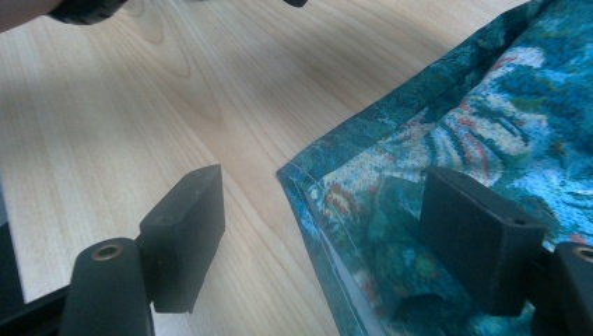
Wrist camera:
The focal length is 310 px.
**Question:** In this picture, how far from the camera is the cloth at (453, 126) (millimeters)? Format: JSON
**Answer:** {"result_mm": 123}

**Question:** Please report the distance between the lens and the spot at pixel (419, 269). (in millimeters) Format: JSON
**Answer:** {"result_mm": 86}

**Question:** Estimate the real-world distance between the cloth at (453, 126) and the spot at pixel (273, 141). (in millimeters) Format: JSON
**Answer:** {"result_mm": 78}

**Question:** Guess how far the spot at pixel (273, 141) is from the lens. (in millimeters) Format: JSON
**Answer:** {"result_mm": 143}

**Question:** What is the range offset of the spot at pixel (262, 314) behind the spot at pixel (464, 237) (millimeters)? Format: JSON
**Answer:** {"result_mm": 29}

